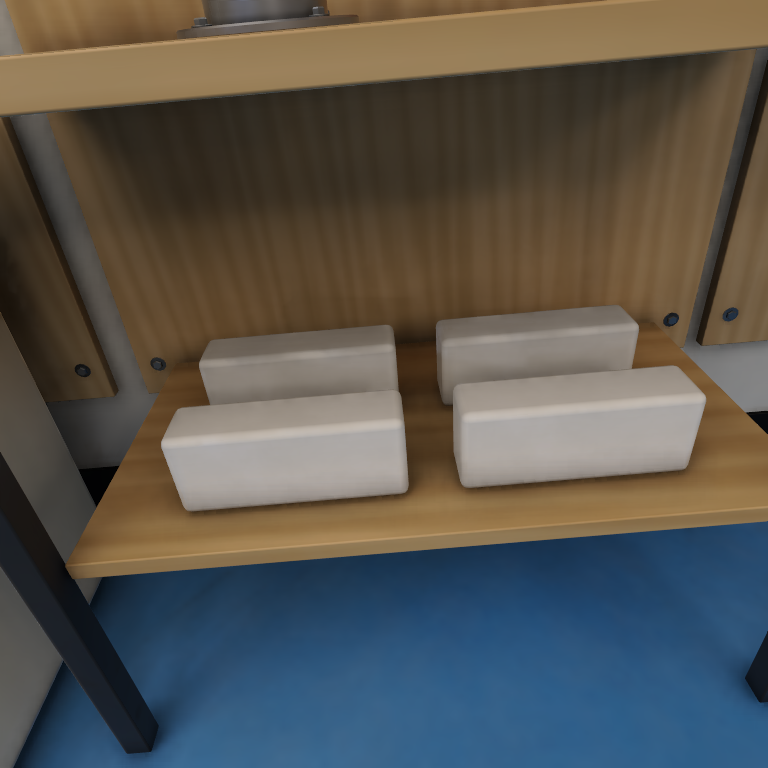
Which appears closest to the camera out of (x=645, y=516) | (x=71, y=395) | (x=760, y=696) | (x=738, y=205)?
(x=645, y=516)

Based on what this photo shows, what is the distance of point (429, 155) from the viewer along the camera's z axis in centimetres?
66.5

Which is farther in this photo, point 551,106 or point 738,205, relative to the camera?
point 738,205

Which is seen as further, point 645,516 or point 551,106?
point 551,106

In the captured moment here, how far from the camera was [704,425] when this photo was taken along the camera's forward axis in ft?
1.945

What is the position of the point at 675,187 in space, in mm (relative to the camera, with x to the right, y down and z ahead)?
(365, -246, 696)

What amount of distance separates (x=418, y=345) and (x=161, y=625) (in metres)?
0.536

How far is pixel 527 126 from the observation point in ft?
2.139

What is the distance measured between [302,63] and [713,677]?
30.52 inches

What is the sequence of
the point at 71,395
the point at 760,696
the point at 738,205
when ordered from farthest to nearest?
the point at 71,395 > the point at 738,205 > the point at 760,696

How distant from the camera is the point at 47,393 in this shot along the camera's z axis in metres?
0.822

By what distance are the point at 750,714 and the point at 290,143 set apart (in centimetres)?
83.9

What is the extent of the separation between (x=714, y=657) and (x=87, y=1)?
40.41 inches

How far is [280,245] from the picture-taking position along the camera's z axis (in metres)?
0.716

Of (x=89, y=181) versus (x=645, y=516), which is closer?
(x=645, y=516)

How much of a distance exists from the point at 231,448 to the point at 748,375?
809mm

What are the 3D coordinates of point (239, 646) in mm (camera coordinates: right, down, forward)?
(-194, 352, 746)

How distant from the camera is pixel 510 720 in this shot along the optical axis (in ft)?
2.104

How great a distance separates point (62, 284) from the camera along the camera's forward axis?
0.733 metres

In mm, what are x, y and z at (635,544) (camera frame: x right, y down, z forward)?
(379, 242, 837)

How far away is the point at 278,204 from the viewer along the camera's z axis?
68.9cm

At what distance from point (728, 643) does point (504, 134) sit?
68.6 centimetres

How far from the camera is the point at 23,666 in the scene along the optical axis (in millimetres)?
657
